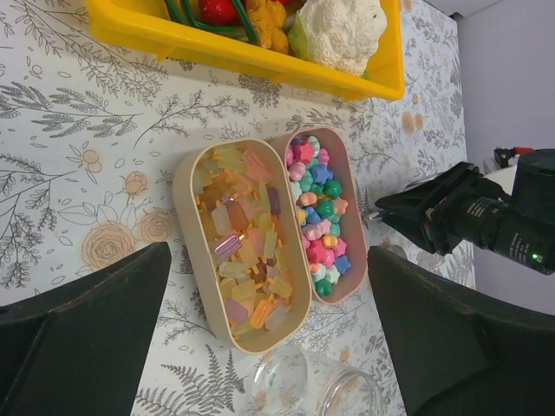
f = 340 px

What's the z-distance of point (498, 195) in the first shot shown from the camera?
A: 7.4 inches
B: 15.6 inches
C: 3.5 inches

B

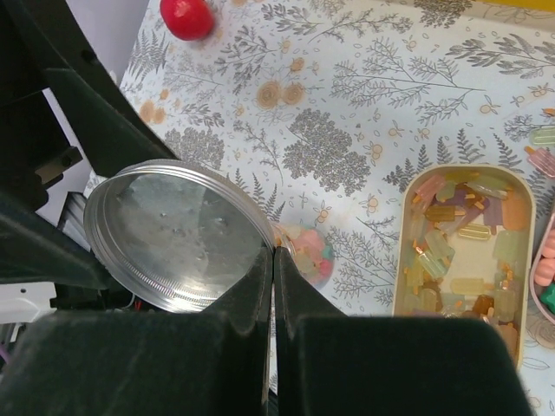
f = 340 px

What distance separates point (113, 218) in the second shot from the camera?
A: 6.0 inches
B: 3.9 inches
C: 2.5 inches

A

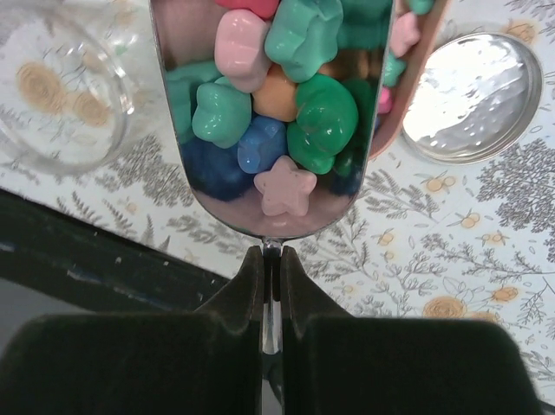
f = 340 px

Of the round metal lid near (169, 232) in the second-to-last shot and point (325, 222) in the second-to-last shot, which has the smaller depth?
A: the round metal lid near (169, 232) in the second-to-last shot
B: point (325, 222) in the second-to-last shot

A

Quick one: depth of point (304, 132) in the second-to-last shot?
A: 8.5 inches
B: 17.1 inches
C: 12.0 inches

B

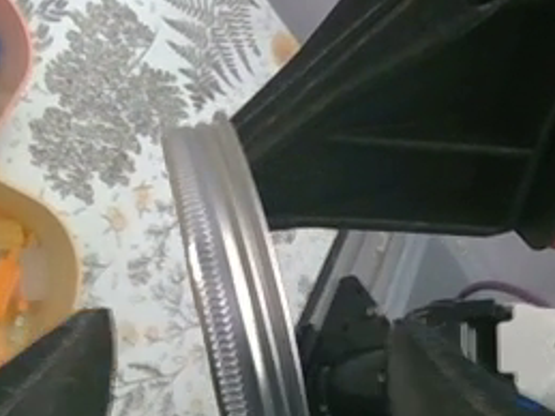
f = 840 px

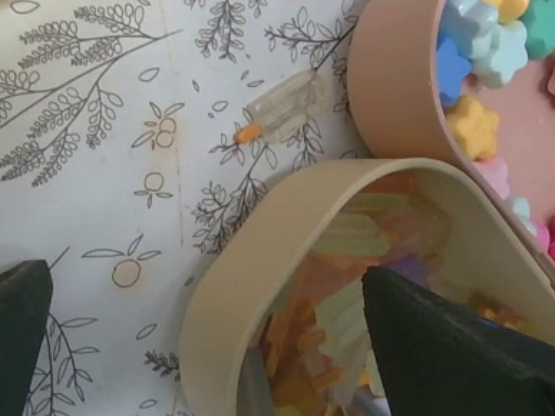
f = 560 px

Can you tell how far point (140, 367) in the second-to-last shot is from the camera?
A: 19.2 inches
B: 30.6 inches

A

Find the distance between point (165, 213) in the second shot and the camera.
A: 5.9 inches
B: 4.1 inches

A

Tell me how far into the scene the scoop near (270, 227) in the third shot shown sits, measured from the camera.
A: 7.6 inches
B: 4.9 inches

B

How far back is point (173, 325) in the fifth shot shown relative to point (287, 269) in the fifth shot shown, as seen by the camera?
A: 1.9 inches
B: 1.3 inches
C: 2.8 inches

B

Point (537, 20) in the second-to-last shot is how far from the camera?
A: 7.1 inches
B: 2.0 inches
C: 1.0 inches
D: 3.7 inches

A

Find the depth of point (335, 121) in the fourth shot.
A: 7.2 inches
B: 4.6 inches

A

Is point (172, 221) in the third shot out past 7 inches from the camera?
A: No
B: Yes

B

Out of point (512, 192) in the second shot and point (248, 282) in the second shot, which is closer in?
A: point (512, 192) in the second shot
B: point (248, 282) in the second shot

B

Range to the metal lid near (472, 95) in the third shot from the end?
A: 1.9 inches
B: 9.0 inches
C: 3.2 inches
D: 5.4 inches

B

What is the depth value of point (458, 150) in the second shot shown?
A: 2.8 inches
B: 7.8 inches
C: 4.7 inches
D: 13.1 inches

D

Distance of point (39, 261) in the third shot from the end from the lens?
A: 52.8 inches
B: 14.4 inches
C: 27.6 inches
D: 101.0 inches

B

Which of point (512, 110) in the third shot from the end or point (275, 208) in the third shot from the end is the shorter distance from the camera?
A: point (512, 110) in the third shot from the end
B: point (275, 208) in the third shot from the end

B

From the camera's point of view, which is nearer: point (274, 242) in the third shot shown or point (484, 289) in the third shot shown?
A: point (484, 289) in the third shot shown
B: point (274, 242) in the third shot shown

B

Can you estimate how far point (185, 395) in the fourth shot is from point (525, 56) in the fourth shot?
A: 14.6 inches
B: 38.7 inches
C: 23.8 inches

A

